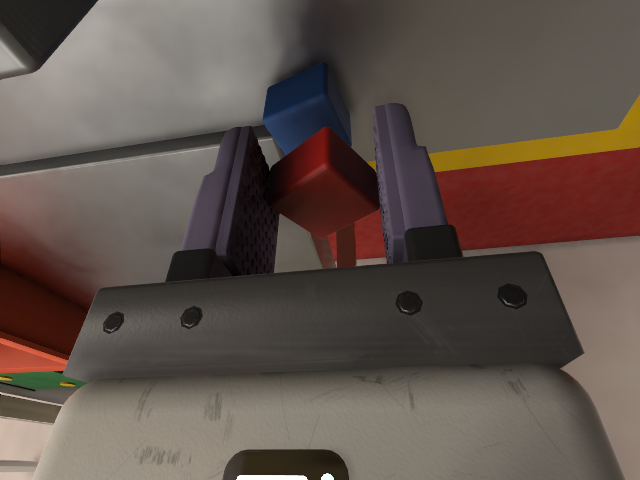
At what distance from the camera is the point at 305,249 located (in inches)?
9.84

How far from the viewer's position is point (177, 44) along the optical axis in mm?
140

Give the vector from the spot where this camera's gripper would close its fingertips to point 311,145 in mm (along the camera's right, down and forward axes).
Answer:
(-3, -1, -13)

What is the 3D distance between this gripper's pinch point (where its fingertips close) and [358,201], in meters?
0.024

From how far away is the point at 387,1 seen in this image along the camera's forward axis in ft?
0.415

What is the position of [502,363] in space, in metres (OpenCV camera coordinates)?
(0.031, 0.021, 0.057)

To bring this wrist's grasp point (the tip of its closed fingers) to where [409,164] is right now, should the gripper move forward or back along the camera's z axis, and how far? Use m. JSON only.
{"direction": "back", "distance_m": 0.037}

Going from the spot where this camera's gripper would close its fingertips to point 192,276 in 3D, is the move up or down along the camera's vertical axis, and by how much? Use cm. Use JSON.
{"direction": "down", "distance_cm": 3.9}

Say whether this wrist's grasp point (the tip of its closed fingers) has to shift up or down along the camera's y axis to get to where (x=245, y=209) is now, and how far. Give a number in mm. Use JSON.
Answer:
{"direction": "down", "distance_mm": 22}

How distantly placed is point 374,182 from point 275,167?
3.7cm

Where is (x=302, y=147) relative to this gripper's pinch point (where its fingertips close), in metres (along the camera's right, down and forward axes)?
(-0.006, -0.002, -0.009)

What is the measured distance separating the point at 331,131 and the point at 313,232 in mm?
39

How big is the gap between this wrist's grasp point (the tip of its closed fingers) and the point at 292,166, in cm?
1.5

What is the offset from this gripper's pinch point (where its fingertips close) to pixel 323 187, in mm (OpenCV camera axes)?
(1, 13, -16)

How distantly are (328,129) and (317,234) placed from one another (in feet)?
0.133

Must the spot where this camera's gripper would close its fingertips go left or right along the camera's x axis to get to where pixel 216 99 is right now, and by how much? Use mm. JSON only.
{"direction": "left", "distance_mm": 49}

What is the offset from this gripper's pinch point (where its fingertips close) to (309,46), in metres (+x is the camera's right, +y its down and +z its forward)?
(-0.005, -0.049, 0.012)

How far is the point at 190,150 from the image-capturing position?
174mm

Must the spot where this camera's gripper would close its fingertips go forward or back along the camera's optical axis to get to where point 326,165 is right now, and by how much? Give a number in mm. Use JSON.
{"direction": "back", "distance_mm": 23}

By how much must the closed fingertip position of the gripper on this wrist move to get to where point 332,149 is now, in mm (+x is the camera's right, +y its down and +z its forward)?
(4, 2, -18)
